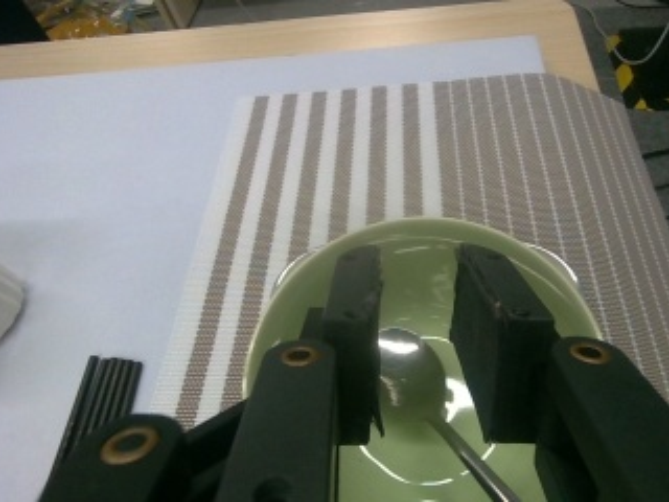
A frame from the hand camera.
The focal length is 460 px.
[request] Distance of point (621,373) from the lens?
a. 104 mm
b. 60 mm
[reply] b. 60 mm
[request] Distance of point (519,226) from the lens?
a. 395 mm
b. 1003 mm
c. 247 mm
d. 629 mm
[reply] c. 247 mm
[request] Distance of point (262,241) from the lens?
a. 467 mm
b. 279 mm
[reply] b. 279 mm
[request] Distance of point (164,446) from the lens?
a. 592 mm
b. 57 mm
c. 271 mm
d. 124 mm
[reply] b. 57 mm
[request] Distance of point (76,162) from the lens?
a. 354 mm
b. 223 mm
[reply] a. 354 mm
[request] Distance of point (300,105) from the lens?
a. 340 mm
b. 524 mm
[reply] a. 340 mm
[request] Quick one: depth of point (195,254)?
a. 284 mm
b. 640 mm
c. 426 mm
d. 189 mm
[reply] a. 284 mm
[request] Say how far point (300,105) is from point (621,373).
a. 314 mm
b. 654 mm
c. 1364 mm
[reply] a. 314 mm
